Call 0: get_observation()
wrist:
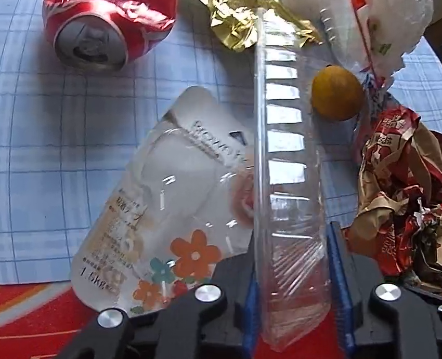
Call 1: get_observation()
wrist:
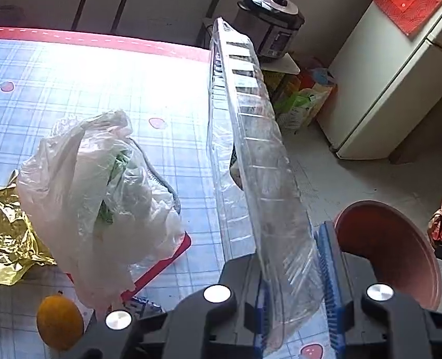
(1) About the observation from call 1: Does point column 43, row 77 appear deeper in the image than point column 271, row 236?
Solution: yes
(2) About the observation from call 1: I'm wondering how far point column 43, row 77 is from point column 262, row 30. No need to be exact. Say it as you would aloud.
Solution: thirty-seven inches
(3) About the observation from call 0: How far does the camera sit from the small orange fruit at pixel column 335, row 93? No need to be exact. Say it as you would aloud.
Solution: ten inches
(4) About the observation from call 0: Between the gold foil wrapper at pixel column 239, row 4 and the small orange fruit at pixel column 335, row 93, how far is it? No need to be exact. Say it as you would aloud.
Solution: five inches
